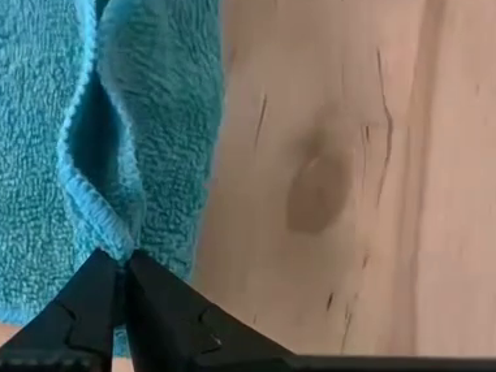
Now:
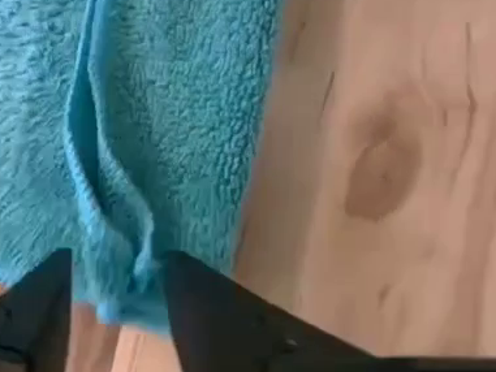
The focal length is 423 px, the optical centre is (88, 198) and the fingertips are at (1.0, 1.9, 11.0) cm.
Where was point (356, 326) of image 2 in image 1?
[306, 336]
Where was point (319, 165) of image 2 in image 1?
[260, 184]
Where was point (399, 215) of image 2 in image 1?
[335, 226]
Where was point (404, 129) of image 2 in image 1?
[331, 147]
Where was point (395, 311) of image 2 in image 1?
[340, 319]
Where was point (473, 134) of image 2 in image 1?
[393, 148]
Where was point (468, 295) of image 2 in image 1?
[403, 299]
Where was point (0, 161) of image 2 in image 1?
out of view
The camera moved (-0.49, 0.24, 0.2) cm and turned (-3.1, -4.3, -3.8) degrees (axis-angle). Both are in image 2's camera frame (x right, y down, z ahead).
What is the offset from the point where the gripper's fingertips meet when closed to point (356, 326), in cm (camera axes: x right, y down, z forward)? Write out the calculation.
Match in image 1: (306, 336)
Lens distortion: small
Corrected for the turn = (306, 336) rotated by (3.1, 4.3, 3.8) degrees = (334, 332)
Disparity in x = 334 - 356 = -22 px
Pixels from centre = 334 - 88 = 246 px
Depth = (focal length * move right - pixels from centre * move ahead) / disparity = (423 * (-0.49) - 246 * 0.2) / (-22) = (-207.27 - 49.2) / (-22) = -256.47 / (-22) = 11.7 cm
Right of the camera ≈ 7.6 cm
Down from the camera ≈ 3.6 cm
Offset = (right, down, depth) - fingertips = (7.6, 3.6, 11.7) - (1.0, 1.9, 11.0) = (6.6, 1.7, 0.7) cm
Would the fingertips close on that exact spot? no
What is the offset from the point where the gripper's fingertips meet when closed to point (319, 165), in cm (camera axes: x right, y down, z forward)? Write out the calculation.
Match in image 1: (260, 184)
Lens distortion: small
Corrected for the turn = (260, 184) rotated by (3.1, 4.3, 3.8) degrees = (300, 173)
Disparity in x = 300 - 319 = -19 px
Pixels from centre = 300 - 88 = 212 px
Depth = (focal length * move right - pixels from centre * move ahead) / disparity = (423 * (-0.49) - 212 * 0.2) / (-19) = (-207.27 - 42.4) / (-19) = -249.67 / (-19) = 13.1 cm
Right of the camera = (x - centre x) * depth / focal length = (319 - 88) * 13.1 / 423 = 7.2 cm
Down from the camera = (y - centre y) * depth / focal length = (165 - 198) * 13.1 / 423 = -1.0 cm
Offset = (right, down, depth) - fingertips = (7.2, -1.0, 13.1) - (1.0, 1.9, 11.0) = (6.2, -2.9, 2.1) cm
Would the fingertips close on that exact spot? no
